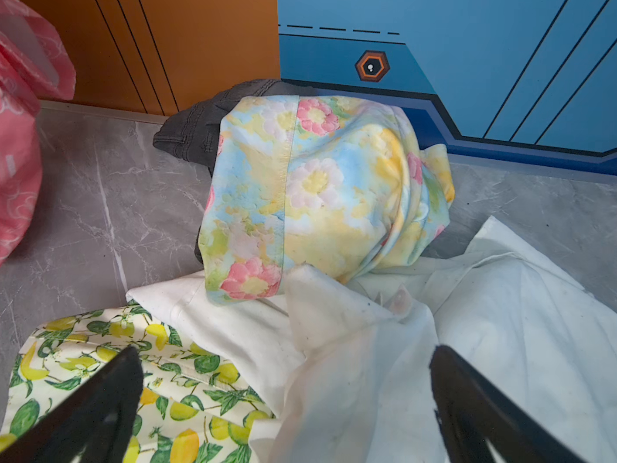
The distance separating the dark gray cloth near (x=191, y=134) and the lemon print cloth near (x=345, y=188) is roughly 297 mm.
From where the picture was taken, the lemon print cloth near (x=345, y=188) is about 243 mm away.
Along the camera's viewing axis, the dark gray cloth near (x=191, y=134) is 451 mm out.
